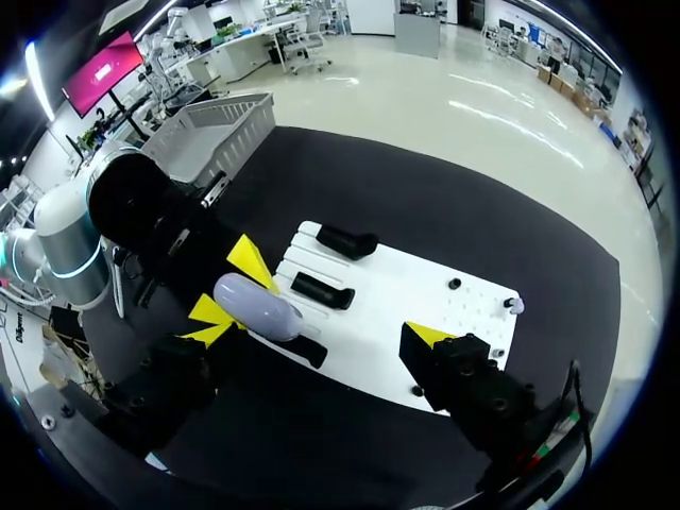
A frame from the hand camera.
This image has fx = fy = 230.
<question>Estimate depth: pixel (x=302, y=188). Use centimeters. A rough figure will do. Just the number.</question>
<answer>32</answer>
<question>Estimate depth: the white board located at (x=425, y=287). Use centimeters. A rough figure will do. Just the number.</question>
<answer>23</answer>
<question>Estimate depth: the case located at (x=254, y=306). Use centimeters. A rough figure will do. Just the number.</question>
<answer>10</answer>
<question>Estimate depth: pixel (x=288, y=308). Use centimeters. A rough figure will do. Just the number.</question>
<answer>11</answer>
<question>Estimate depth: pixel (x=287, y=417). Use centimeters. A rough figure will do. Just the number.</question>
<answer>19</answer>
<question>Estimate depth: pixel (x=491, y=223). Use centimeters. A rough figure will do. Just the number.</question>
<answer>25</answer>
